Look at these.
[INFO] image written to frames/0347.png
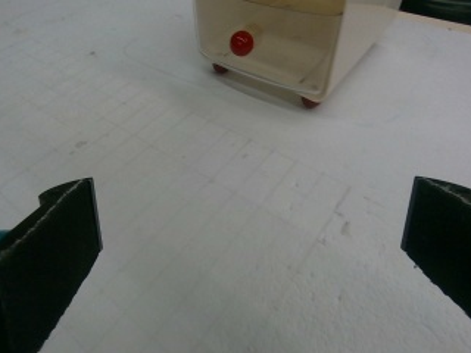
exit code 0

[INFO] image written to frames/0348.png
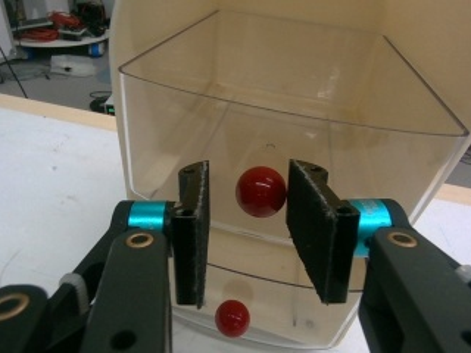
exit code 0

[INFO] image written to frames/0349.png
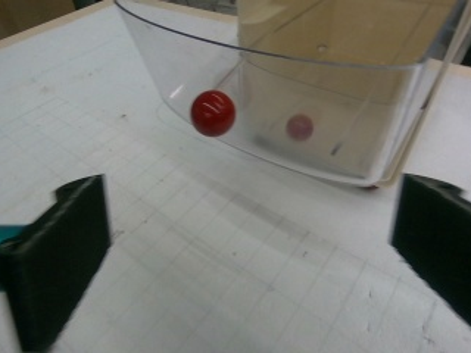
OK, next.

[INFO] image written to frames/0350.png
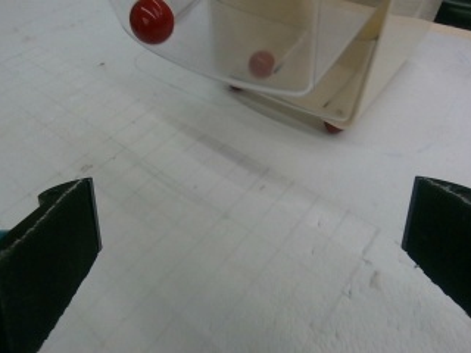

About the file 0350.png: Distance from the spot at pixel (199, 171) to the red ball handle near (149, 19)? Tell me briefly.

Around 115 mm.

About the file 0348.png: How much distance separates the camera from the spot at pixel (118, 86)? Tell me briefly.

Roughly 124 mm from the viewpoint.

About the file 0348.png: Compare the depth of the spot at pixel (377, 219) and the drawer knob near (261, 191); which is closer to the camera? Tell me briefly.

It's the spot at pixel (377, 219).

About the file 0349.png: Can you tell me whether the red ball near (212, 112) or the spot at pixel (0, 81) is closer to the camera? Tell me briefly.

The red ball near (212, 112) is closest.

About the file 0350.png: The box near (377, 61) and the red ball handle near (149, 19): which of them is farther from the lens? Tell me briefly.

It would be the box.

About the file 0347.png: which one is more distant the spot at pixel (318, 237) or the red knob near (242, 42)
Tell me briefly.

Looks like the red knob near (242, 42).

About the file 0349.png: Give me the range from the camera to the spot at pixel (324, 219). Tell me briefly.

221 mm, roughly.

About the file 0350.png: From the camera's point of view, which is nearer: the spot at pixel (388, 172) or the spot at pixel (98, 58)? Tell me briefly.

It's the spot at pixel (388, 172).

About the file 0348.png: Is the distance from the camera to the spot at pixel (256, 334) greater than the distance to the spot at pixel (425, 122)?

Yes

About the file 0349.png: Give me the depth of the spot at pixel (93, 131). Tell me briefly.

Around 301 mm.

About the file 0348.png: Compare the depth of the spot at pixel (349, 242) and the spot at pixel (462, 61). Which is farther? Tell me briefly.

The spot at pixel (462, 61) is further away.

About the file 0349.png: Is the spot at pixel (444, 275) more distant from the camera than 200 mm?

No

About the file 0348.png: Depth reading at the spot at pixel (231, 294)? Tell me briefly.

Roughly 168 mm.

